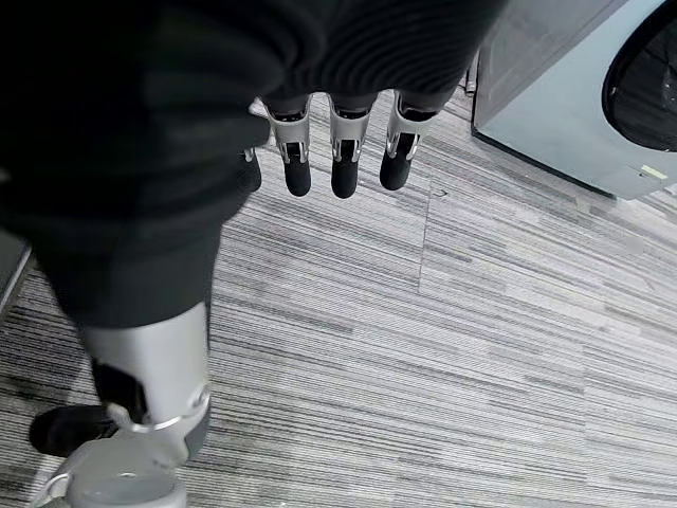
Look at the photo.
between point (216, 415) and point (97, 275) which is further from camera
Point (216, 415).
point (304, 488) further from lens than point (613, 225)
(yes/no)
No.
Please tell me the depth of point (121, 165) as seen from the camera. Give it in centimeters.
8.1 cm.
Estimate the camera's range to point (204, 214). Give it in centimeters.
9.3 cm.
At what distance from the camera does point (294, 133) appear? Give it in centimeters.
19.2 cm.
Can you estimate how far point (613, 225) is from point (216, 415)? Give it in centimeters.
117.3 cm.
